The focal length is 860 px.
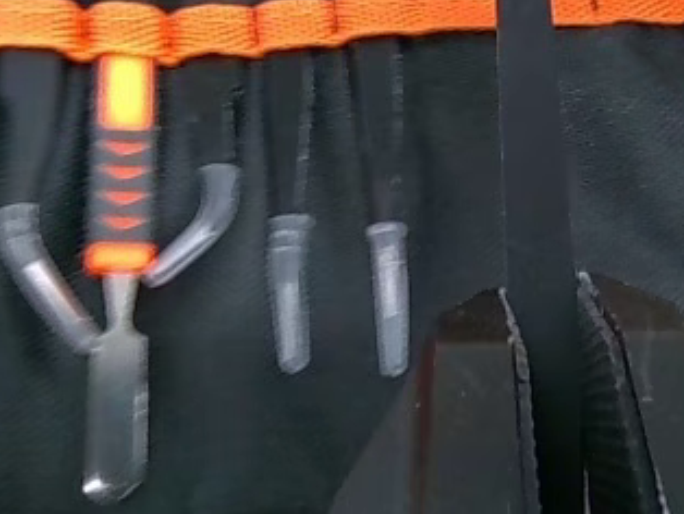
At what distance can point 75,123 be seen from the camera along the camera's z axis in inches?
6.18

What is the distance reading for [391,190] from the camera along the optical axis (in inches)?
6.13

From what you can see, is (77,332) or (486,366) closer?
(486,366)

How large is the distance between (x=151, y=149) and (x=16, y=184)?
0.022 meters

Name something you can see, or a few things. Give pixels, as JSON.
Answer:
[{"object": "orange slot band", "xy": [279, 25]}]

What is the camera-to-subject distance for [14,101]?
15.6 centimetres

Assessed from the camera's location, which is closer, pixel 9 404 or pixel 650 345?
pixel 650 345

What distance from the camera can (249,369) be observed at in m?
0.146

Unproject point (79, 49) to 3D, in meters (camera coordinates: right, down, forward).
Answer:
(-0.046, -0.037, 0.160)

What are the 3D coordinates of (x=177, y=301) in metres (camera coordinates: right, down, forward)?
(-0.027, 0.007, 0.151)

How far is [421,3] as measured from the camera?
0.550 ft

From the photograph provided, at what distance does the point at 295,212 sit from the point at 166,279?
0.024 meters

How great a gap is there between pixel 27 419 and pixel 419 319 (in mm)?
63

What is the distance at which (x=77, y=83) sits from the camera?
6.29 inches

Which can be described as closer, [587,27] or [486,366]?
[486,366]

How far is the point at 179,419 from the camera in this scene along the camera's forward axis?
143mm

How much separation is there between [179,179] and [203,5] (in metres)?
0.036

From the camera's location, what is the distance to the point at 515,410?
0.227ft
